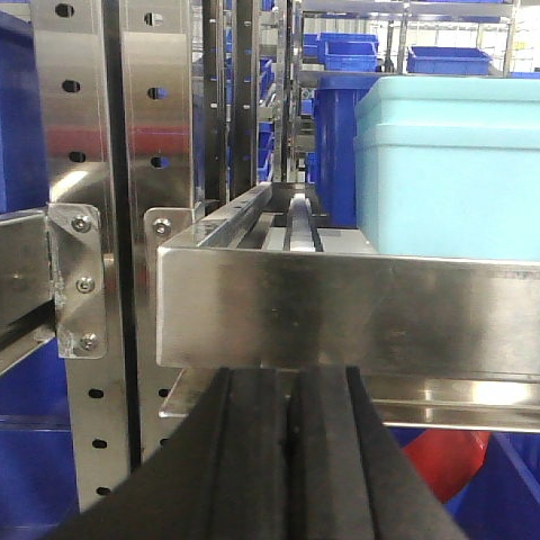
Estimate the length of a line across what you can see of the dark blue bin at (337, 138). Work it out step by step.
True size ≈ 16.4 cm
Opposite edges: (327, 212), (347, 77)
Size in pixels = √((347 - 327)² + (212 - 77)²) = 136 px
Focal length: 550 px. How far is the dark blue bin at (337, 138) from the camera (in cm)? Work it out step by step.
Depth = focal length × true size / size in pixels = 550 × 16.4 / 136 = 66.3 cm
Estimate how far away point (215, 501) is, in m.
0.069
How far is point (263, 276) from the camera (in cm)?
30.2
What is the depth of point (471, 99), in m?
0.383
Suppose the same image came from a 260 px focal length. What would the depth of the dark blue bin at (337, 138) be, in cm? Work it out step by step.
Depth = focal length × true size / size in pixels = 260 × 16.4 / 136 = 31.4 cm
